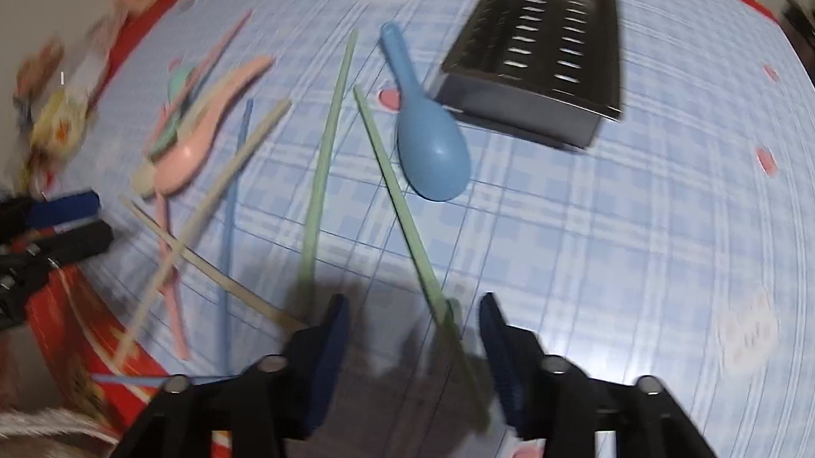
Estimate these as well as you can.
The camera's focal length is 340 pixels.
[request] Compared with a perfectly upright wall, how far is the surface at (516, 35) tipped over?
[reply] Approximately 88 deg
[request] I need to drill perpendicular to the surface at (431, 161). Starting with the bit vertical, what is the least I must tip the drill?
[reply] Approximately 27 deg
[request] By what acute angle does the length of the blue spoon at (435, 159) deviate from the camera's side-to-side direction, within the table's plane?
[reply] Approximately 72 deg
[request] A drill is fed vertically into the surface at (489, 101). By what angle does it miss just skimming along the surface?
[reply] Approximately 4 deg
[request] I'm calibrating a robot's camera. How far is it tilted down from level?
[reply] Approximately 67 deg
